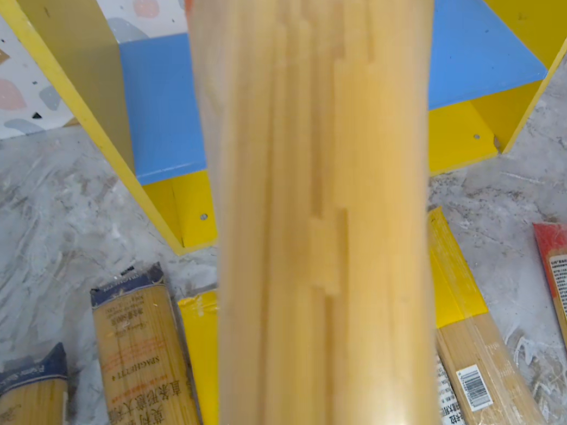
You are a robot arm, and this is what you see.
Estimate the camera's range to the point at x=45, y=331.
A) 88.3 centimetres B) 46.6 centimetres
B
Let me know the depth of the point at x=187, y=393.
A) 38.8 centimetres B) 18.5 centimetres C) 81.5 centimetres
A
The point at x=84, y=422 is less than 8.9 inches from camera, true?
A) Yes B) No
B
